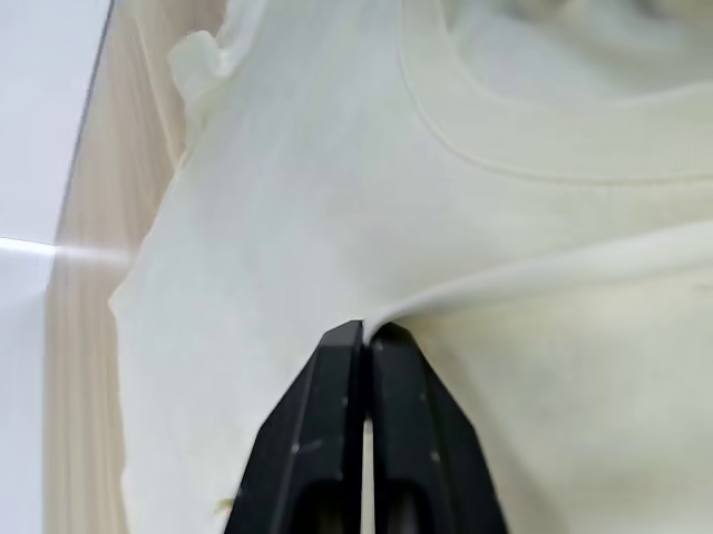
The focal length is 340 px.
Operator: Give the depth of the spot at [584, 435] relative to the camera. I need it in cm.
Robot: 7.8 cm
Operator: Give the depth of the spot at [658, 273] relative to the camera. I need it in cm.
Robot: 7.1 cm
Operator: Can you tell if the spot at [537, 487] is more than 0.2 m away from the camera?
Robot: No
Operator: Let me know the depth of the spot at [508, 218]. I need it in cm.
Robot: 9.0 cm
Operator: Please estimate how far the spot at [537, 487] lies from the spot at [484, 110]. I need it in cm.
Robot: 10.3 cm
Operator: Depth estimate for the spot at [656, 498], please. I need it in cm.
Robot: 7.1 cm
